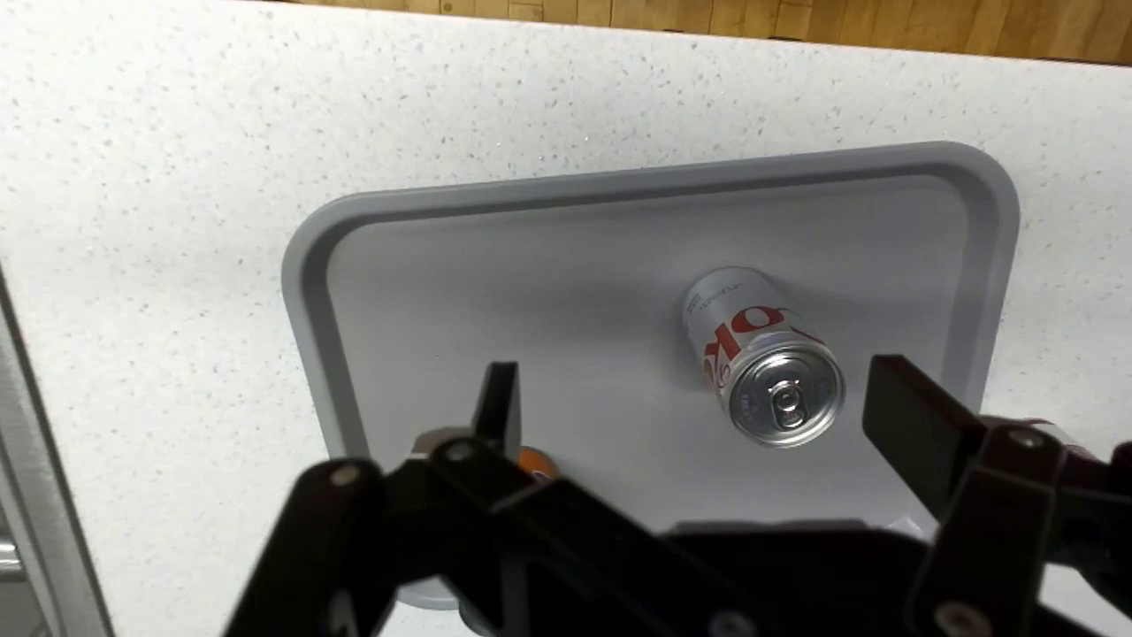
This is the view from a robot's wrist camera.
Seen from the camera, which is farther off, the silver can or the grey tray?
The grey tray
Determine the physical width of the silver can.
51 mm
